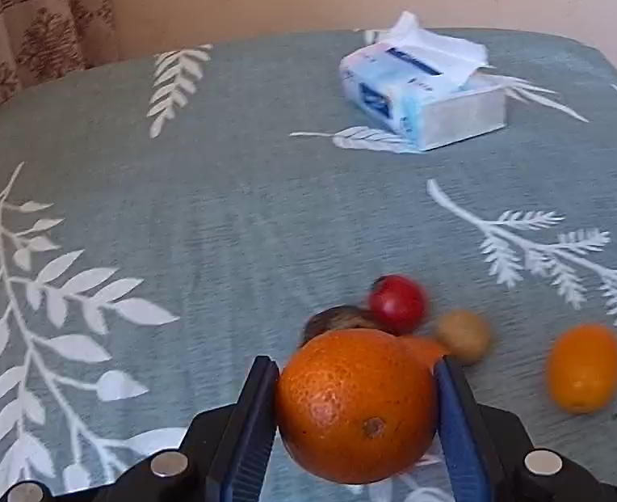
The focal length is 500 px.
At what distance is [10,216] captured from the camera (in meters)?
0.352

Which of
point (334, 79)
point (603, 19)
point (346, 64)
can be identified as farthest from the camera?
point (603, 19)

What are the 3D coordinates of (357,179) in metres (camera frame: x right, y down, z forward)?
(0.034, -0.050, 0.349)

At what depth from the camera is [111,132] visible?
45.2cm

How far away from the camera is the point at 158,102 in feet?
1.565

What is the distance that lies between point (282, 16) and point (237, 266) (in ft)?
3.119

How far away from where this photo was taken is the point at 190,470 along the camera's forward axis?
7.5 cm

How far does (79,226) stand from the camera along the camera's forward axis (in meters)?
0.338

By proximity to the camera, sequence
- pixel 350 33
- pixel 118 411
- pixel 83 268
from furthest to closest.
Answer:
pixel 350 33
pixel 83 268
pixel 118 411

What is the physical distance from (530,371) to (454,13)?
1102 millimetres

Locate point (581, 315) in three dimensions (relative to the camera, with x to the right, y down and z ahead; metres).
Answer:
(0.148, 0.036, 0.241)

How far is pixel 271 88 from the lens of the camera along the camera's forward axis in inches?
18.74

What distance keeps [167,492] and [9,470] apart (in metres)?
0.191

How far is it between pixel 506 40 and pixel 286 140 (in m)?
0.328

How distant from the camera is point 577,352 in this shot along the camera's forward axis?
0.631ft

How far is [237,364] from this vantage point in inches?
9.56

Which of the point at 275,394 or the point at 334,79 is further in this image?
the point at 334,79

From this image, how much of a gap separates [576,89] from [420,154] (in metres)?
0.237

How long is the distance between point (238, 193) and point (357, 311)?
0.152 meters

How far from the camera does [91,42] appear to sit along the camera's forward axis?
98.0cm

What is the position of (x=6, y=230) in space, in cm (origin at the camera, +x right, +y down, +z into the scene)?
(-23.7, -1.5, 33.9)

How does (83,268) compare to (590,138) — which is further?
(590,138)

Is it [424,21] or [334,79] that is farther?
[424,21]
